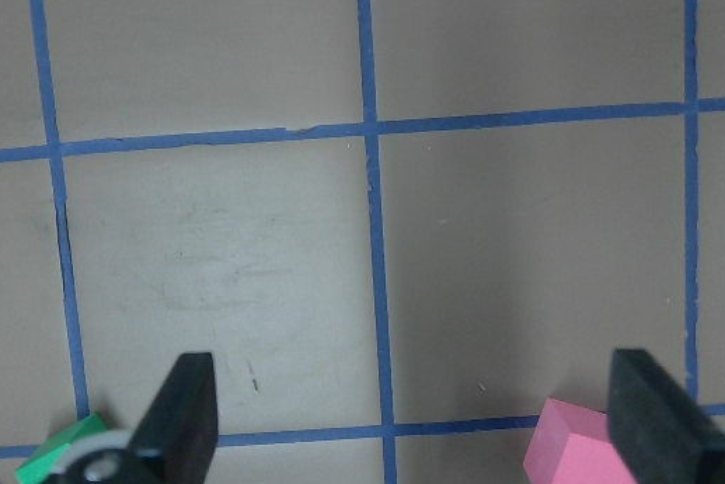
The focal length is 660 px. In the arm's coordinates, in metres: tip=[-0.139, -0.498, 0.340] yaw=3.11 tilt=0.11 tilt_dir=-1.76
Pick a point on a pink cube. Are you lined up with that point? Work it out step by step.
Pink cube: at (579, 476)
Spot straight below the gripper: (383, 213)
Offset right in the picture ≈ 0.132 m
Offset up in the picture ≈ -0.180 m
Picture right, in the arm's axes = (cos(yaw), sin(yaw)) = (cos(3.11), sin(3.11)) = (-1.000, 0.032)
Picture up, in the arm's axes = (-sin(yaw), cos(yaw)) = (-0.032, -1.000)
Move = offset right × picture right + offset up × picture up = 0.132 × (-1.000, 0.032) + (-0.180) × (-0.032, -1.000) = (-0.126, 0.184) m
Target = tip + move = (-0.139, -0.498) + (-0.126, 0.184) = (-0.265, -0.314) m
Length of the move = √((-0.126)² + 0.184²) = 0.223 m
Lined up (within 0.02 m)? 0.223 ≥ 0.02, so no
